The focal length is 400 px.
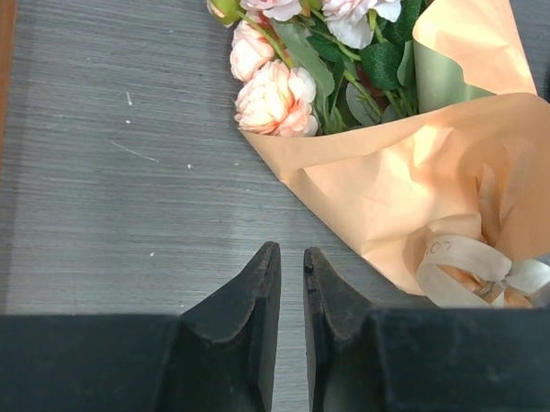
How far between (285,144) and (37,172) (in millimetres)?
180

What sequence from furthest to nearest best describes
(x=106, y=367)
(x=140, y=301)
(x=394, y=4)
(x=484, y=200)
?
(x=140, y=301), (x=484, y=200), (x=394, y=4), (x=106, y=367)

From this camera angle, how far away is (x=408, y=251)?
11.83 inches

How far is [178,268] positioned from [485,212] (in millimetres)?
233

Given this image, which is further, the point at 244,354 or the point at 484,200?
the point at 484,200

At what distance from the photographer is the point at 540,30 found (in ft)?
1.256

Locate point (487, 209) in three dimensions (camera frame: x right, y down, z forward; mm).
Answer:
(154, 3, 279)

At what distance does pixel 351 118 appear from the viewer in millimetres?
310

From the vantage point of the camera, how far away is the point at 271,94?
27.1cm

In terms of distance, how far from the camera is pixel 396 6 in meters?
0.255

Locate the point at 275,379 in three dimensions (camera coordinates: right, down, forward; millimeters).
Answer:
(1, 140, 320)

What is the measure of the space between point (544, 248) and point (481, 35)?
6.23 inches

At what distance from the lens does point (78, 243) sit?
29.5 cm

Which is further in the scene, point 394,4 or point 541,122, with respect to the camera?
point 394,4

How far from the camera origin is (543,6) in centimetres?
38.5

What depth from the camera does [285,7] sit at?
0.246 metres

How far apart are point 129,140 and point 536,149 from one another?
275 mm

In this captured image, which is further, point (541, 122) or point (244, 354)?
point (541, 122)

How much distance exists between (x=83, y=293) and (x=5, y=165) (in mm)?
105

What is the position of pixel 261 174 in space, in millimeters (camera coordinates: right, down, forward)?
(-11, -25, 323)

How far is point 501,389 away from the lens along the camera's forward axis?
0.095 feet

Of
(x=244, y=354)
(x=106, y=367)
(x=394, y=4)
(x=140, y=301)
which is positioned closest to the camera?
(x=106, y=367)

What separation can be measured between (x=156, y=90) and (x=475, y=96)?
236mm
